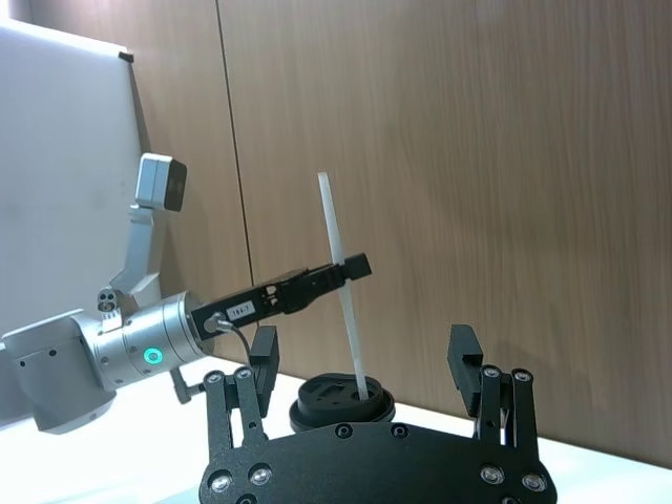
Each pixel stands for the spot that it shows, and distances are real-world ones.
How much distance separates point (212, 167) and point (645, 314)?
26.55 inches

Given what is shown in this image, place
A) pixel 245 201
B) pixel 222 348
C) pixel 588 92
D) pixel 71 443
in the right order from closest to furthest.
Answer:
pixel 588 92
pixel 71 443
pixel 245 201
pixel 222 348

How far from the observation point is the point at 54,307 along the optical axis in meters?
0.80

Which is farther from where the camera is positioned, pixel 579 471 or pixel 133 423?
pixel 133 423

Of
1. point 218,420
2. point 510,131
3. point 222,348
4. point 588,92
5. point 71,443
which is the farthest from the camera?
point 222,348

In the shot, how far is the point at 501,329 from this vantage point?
444 mm

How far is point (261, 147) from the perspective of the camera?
2.169 feet

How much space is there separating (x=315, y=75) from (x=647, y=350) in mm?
492

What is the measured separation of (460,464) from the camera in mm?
105

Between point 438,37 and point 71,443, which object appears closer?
point 438,37

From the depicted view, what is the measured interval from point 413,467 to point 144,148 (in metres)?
0.98

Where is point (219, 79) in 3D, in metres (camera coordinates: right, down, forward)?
(-0.203, -0.297, 0.705)

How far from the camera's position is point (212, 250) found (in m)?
0.80

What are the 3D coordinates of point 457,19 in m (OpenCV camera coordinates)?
(0.124, -0.242, 0.425)

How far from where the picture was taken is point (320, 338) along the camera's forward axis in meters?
0.64

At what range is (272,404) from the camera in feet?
1.94

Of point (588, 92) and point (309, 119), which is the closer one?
point (588, 92)

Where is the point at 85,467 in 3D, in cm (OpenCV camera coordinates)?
(-30.7, 26.3, 49.7)

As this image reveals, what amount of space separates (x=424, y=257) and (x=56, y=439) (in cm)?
57.1

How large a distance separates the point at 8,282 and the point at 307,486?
879 millimetres

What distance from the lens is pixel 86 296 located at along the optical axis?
2.777ft

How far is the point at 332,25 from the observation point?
53.2 cm

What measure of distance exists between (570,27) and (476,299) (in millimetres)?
274
